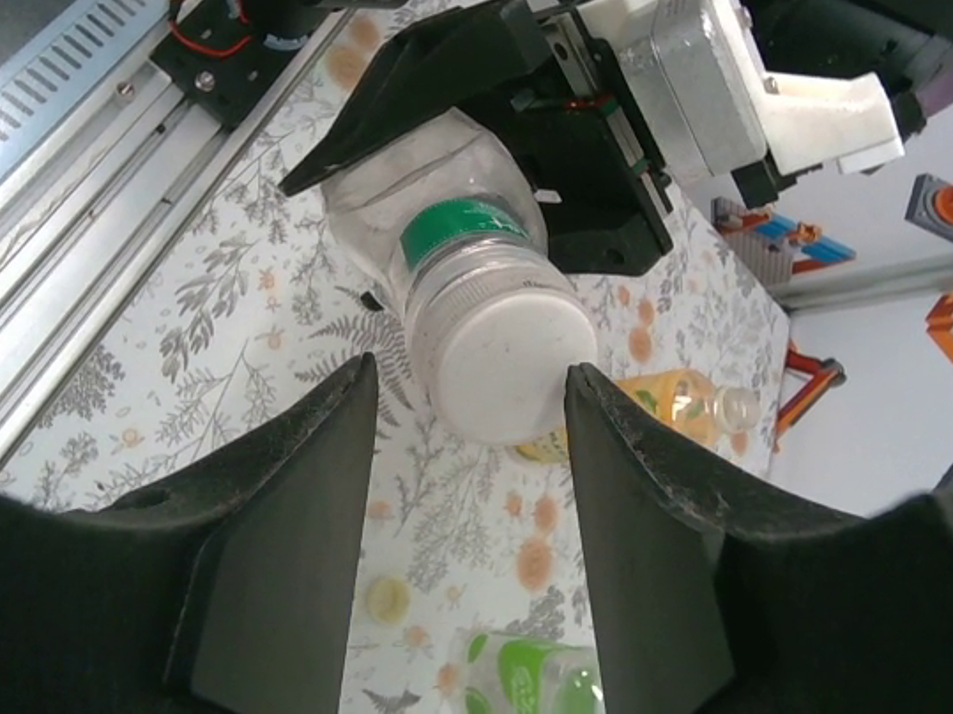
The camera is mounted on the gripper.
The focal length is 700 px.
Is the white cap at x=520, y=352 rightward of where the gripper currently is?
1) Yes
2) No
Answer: 1) Yes
